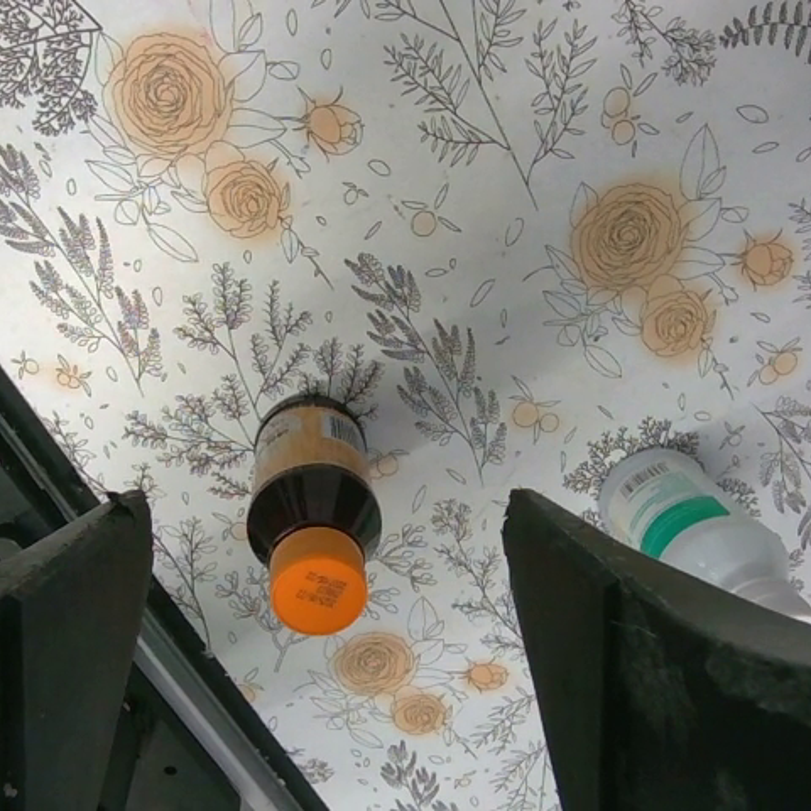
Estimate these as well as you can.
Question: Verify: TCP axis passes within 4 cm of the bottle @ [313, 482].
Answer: No.

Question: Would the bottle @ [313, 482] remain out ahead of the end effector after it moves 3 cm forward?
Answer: Yes.

